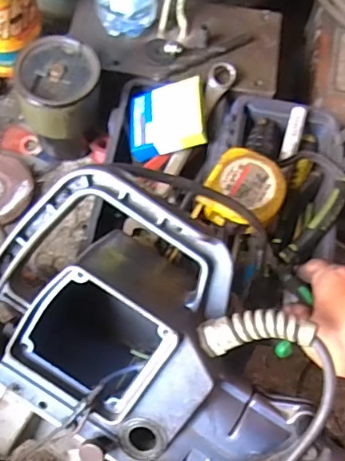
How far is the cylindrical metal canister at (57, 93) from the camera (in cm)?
53.2
